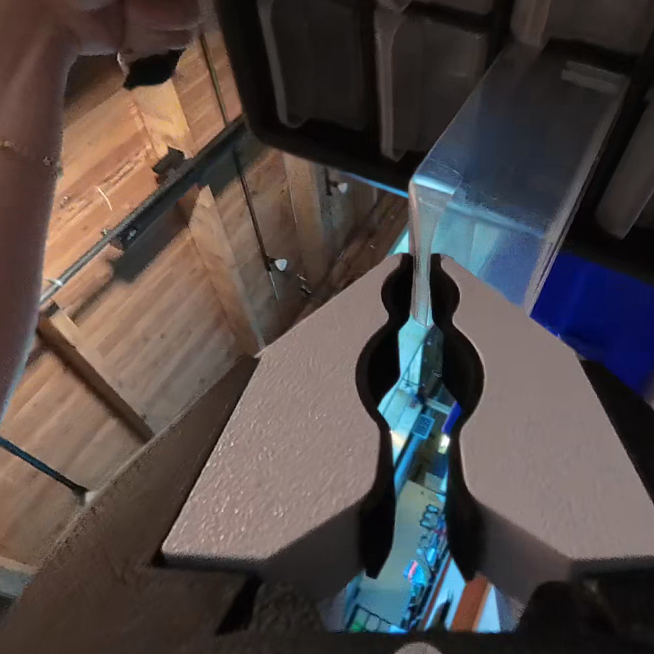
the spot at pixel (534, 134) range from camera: 13 cm.
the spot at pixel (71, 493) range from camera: 440 cm.
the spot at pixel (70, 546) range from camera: 7 cm.
